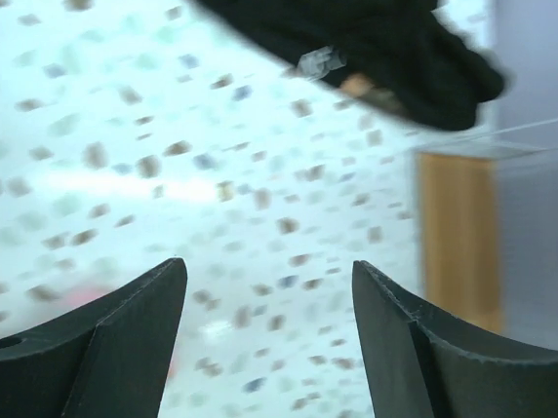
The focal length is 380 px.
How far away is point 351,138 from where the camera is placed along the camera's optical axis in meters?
0.447

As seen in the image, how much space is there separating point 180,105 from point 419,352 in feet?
1.013

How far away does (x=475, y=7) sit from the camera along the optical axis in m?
0.620

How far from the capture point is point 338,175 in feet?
1.421

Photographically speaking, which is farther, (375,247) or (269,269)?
(375,247)

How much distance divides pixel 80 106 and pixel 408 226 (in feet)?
1.285

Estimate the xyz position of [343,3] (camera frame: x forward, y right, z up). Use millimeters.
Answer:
(387, 67, 212)

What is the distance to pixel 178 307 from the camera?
141mm

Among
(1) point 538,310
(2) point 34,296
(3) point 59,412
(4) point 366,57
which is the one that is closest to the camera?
(3) point 59,412

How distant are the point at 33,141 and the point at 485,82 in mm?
562

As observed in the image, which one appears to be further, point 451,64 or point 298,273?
point 451,64

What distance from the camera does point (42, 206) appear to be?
0.908ft

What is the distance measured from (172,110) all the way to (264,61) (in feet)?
0.377

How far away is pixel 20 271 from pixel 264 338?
21.2 centimetres

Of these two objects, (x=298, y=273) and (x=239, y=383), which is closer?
(x=239, y=383)

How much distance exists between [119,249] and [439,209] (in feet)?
1.324

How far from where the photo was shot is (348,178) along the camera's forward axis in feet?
1.445

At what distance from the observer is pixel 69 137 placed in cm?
28.9

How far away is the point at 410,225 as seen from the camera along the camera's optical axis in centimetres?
49.5

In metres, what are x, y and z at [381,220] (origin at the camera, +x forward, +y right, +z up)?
(0.467, 0.127, -0.014)

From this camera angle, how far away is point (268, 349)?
37.1cm

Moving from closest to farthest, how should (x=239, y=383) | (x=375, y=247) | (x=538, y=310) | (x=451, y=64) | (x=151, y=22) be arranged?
(x=151, y=22)
(x=239, y=383)
(x=375, y=247)
(x=451, y=64)
(x=538, y=310)

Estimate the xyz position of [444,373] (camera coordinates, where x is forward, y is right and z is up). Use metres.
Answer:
(0.065, 0.029, -0.029)
